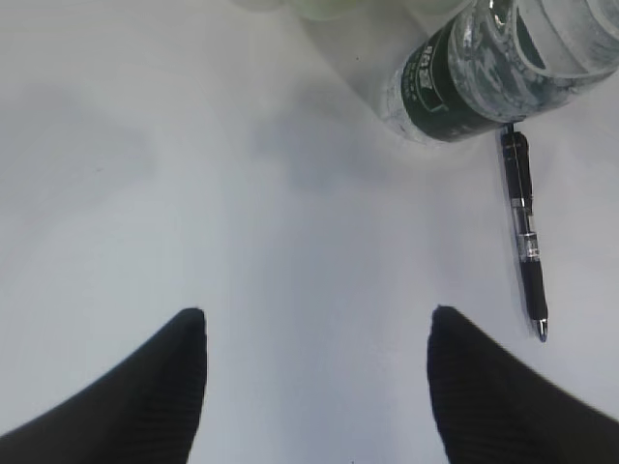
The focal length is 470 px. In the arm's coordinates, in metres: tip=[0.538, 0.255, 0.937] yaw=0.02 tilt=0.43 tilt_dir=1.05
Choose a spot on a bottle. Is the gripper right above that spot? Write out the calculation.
Bottle: at (510, 60)
Going straight down, the gripper lands at: (252, 269)
Error right in the image ≈ 0.088 m
Error up in the image ≈ 0.092 m
Image right, in the arm's axes = (cos(yaw), sin(yaw)) = (cos(0.02), sin(0.02)) = (1.000, 0.020)
Image up, in the arm's axes = (-sin(yaw), cos(yaw)) = (-0.020, 1.000)
Move = error right × image right + error up × image up = 0.088 × (1.000, 0.020) + 0.092 × (-0.020, 1.000) = (0.086, 0.094) m
New position = tip + move = (0.538, 0.255) + (0.086, 0.094) = (0.624, 0.349) m
Length of the move = √(0.086² + 0.094²) = 0.127 m
Lined up (within 0.02 m)? 0.127 ≥ 0.02, so no
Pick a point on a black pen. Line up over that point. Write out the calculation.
Black pen: at (515, 142)
Going straight down, the gripper lands at: (252, 269)
Error right in the image ≈ 0.168 m
Error up in the image ≈ 0.080 m
Image right, in the arm's axes = (cos(yaw), sin(yaw)) = (cos(0.02), sin(0.02)) = (1.000, 0.020)
Image up, in the arm's axes = (-sin(yaw), cos(yaw)) = (-0.020, 1.000)
Move = error right × image right + error up × image up = 0.168 × (1.000, 0.020) + 0.080 × (-0.020, 1.000) = (0.166, 0.083) m
New position = tip + move = (0.538, 0.255) + (0.166, 0.083) = (0.704, 0.338) m
Length of the move = √(0.166² + 0.083²) = 0.186 m
Lined up to begin with (within 0.02 m)? 0.186 ≥ 0.02, so no
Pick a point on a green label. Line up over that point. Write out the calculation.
Green label: at (435, 105)
Going straight down, the gripper lands at: (252, 269)
Error right in the image ≈ 0.087 m
Error up in the image ≈ 0.087 m
Image right, in the arm's axes = (cos(yaw), sin(yaw)) = (cos(0.02), sin(0.02)) = (1.000, 0.020)
Image up, in the arm's axes = (-sin(yaw), cos(yaw)) = (-0.020, 1.000)
Move = error right × image right + error up × image up = 0.087 × (1.000, 0.020) + 0.087 × (-0.020, 1.000) = (0.085, 0.089) m
New position = tip + move = (0.538, 0.255) + (0.085, 0.089) = (0.623, 0.344) m
Length of the move = √(0.085² + 0.089²) = 0.123 m
Lined up to begin with (within 0.02 m)? 0.123 ≥ 0.02, so no
